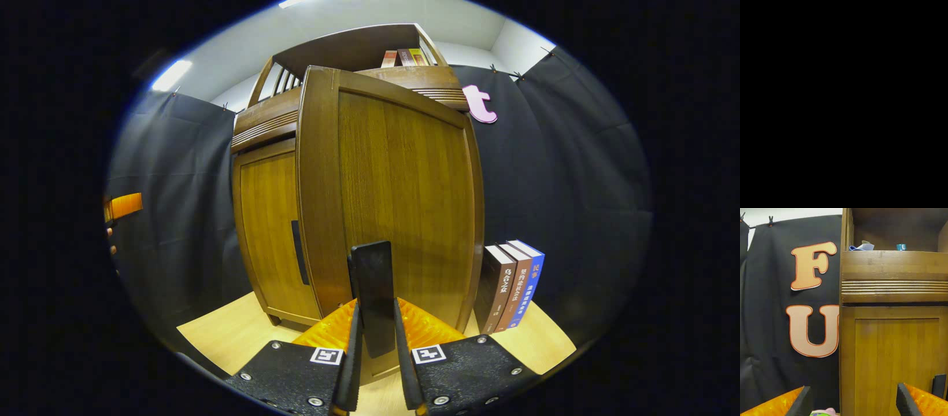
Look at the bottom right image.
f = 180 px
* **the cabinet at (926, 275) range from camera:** 16.2 in
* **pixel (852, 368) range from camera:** 16.4 in
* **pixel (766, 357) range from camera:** 37.1 in
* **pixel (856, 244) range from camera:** 33.2 in
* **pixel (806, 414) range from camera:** 5.0 in
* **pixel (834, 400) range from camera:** 37.1 in
